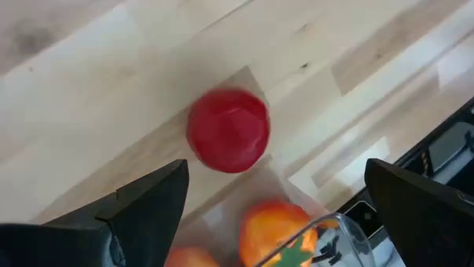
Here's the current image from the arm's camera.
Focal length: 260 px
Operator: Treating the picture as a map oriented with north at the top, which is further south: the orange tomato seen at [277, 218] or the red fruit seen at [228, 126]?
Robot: the orange tomato
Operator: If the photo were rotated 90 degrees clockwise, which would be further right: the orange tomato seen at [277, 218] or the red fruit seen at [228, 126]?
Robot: the red fruit
